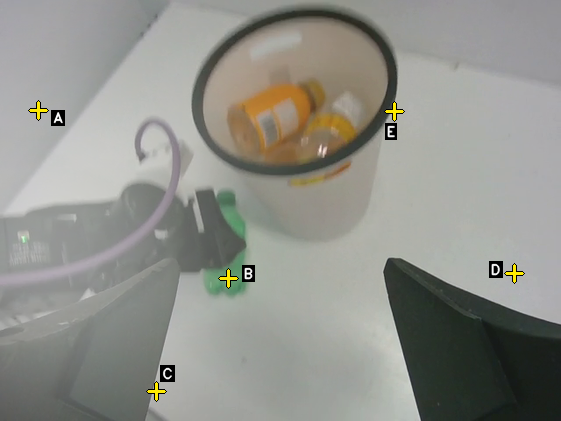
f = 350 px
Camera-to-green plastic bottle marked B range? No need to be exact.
47 cm.

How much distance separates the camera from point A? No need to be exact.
71 cm.

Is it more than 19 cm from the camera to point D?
Yes.

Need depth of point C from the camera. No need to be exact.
47 cm.

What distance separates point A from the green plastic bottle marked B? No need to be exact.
58 cm.

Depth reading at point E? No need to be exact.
57 cm.

